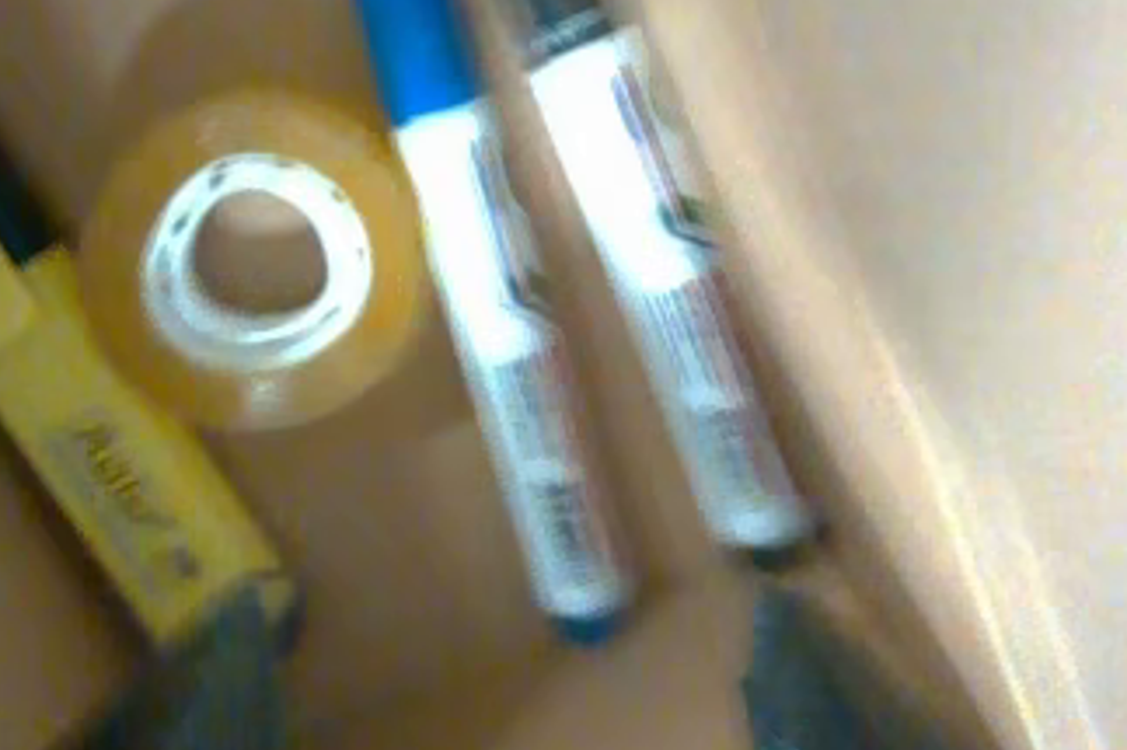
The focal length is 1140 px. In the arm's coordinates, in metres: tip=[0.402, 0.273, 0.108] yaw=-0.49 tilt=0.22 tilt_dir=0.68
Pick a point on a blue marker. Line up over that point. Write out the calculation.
Blue marker: pixel (458, 284)
Going straight down, the gripper lands at: (472, 304)
Offset right in the image: about -0.003 m
Offset up in the image: about 0.003 m
Image right, in the arm's axes = (cos(yaw), sin(yaw)) = (cos(-0.49), sin(-0.49)) = (0.882, -0.471)
Image up, in the arm's axes = (-sin(yaw), cos(yaw)) = (0.471, 0.882)
Move = offset right * image right + offset up * image up = -0.003 * (0.882, -0.471) + 0.003 * (0.471, 0.882) = (-0.001, 0.004) m
Goal = tip + move = (0.402, 0.273) + (-0.001, 0.004) = (0.401, 0.277) m
Distance to move = sqrt((-0.001)^2 + 0.004^2) = 0.004 m
Lined up before moving (within 0.02 m)? 0.004 < 0.02, so yes
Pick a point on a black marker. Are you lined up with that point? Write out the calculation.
Black marker: pixel (615, 214)
Going straight down, the gripper lands at: (472, 304)
Offset right in the image: about 0.025 m
Offset up in the image: about 0.013 m
Image right, in the arm's axes = (cos(yaw), sin(yaw)) = (cos(-0.49), sin(-0.49)) = (0.882, -0.471)
Image up, in the arm's axes = (-sin(yaw), cos(yaw)) = (0.471, 0.882)
Move = offset right * image right + offset up * image up = 0.025 * (0.882, -0.471) + 0.013 * (0.471, 0.882) = (0.028, 0.000) m
Goal = tip + move = (0.402, 0.273) + (0.028, 0.000) = (0.430, 0.273) m
Distance to move = sqrt(0.028^2 + 0.000^2) = 0.028 m
Lined up (within 0.02 m)? 0.028 >= 0.02, so no
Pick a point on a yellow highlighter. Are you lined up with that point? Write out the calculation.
Yellow highlighter: pixel (43, 388)
Going straight down, the gripper lands at: (472, 304)
Offset right in the image: about -0.072 m
Offset up in the image: about -0.014 m
Image right, in the arm's axes = (cos(yaw), sin(yaw)) = (cos(-0.49), sin(-0.49)) = (0.882, -0.471)
Image up, in the arm's axes = (-sin(yaw), cos(yaw)) = (0.471, 0.882)
Move = offset right * image right + offset up * image up = -0.072 * (0.882, -0.471) + (-0.014) * (0.471, 0.882) = (-0.070, 0.022) m
Goal = tip + move = (0.402, 0.273) + (-0.070, 0.022) = (0.332, 0.295) m
Distance to move = sqrt((-0.070)^2 + 0.022^2) = 0.073 m
Lined up (within 0.02 m)? 0.073 >= 0.02, so no
